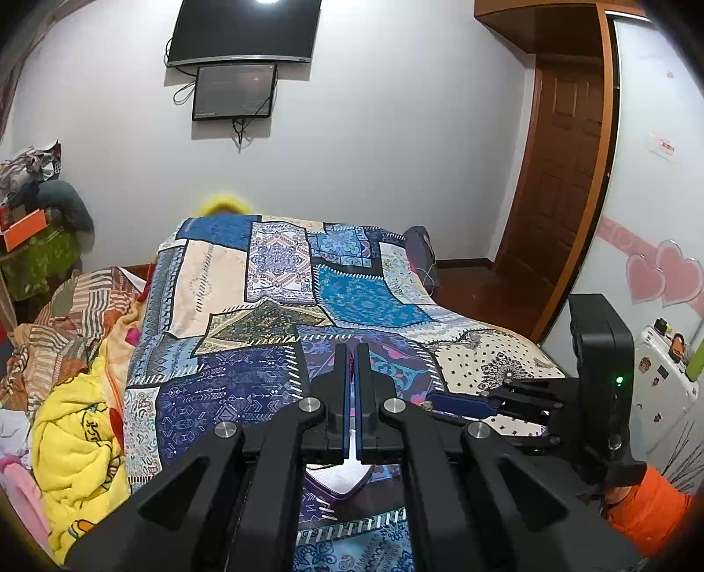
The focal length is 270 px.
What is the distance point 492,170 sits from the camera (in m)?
1.78

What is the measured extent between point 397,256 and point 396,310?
0.852 ft

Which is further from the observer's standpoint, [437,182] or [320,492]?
[437,182]

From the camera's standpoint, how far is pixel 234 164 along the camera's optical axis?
121.4 centimetres

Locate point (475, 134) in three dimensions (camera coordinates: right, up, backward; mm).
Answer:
(875, 1061, -1574)

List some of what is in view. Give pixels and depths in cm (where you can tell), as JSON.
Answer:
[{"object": "smaller screen", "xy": [235, 92], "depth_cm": 95.1}, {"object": "brown wooden door", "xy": [559, 198], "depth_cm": 145.6}, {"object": "dark television", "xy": [244, 31]}]

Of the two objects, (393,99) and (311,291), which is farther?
(393,99)

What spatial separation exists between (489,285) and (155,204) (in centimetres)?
240.5

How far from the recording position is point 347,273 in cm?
75.9

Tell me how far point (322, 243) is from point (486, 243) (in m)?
1.90

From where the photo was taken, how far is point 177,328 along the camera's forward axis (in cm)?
42.4

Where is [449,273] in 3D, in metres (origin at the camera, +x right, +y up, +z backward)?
(0.770, 0.085, -2.070)

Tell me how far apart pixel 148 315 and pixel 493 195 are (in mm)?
2292

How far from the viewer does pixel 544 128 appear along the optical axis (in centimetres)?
143.6

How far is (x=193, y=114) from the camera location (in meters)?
0.93

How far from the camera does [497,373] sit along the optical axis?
37.8 cm

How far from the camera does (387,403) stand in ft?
0.26

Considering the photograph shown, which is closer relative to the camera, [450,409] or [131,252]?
[450,409]
